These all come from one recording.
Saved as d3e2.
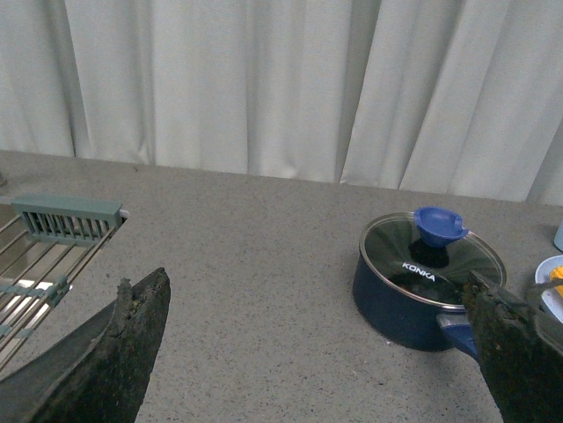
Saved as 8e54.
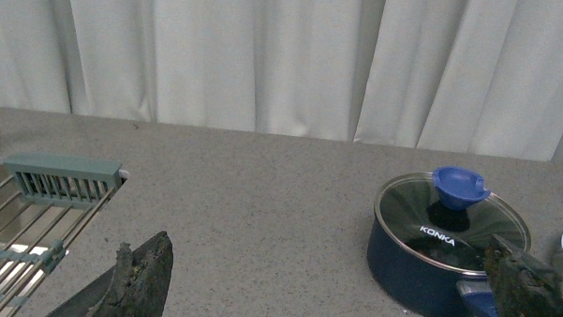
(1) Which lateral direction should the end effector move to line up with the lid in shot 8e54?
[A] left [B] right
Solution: [B] right
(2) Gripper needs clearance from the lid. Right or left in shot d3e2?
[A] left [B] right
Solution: [A] left
